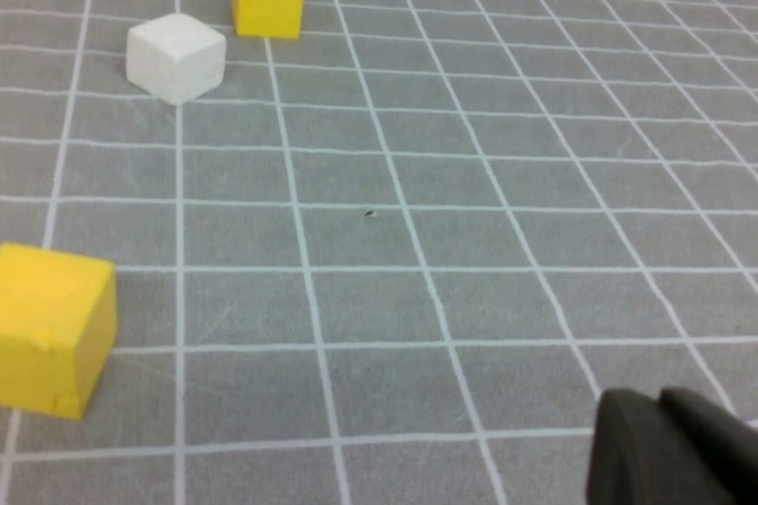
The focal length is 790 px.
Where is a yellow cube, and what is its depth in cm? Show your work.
Position in the image: (34, 327)
Edges: (18, 407), (49, 252)
Size in pixels = √((49 - 18)² + (407 - 252)²) = 158 px
Physical size ≈ 4.6 cm
Depth = focal length × physical size / size in pixels = 790 × 4.6 / 158 = 23.0 cm
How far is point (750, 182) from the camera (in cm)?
39.8
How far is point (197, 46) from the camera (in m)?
0.36
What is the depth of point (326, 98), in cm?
39.4
